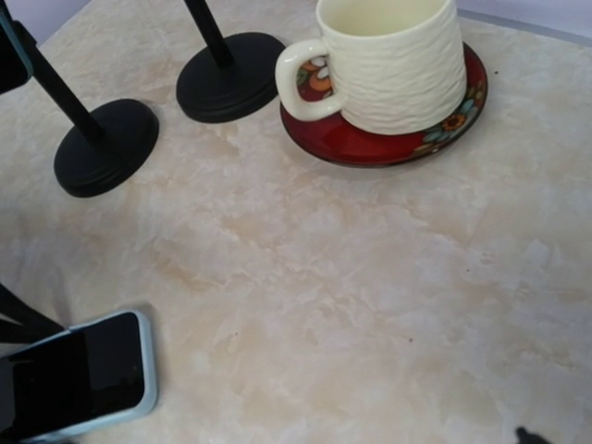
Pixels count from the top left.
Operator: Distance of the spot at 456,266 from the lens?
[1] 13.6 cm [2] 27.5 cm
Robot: 2
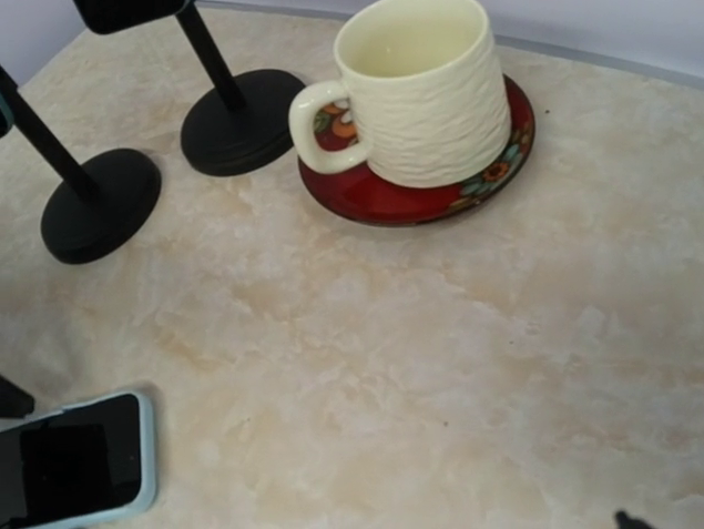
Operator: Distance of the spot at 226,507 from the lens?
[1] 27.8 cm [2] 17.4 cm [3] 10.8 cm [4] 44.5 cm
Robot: 1
